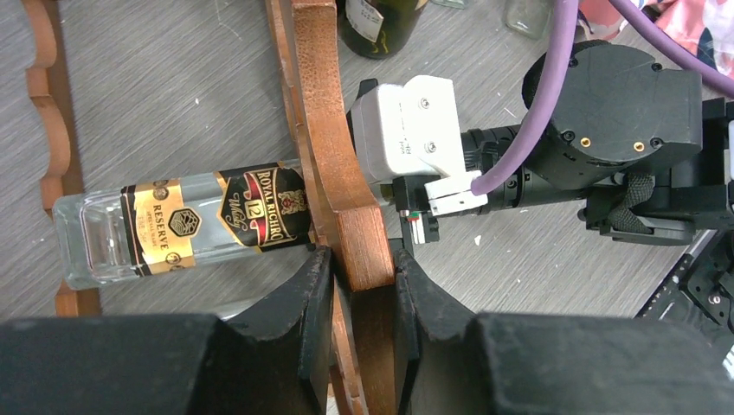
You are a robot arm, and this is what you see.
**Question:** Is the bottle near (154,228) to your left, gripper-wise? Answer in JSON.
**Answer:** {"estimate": true}

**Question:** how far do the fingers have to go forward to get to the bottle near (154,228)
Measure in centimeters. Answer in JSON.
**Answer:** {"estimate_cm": 7.7}

